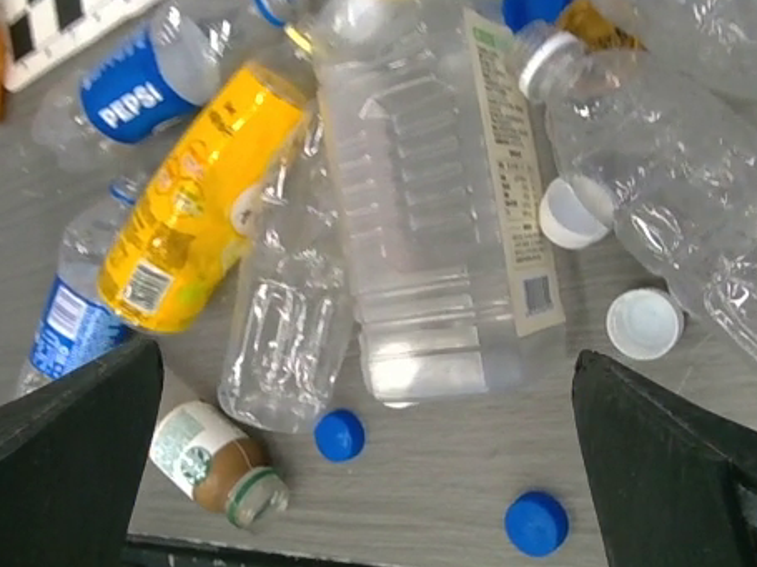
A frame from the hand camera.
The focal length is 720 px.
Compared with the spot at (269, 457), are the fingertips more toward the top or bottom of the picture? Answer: Top
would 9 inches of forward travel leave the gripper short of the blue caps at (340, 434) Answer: No
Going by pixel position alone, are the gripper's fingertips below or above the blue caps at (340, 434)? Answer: Above
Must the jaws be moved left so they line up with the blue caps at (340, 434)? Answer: Yes
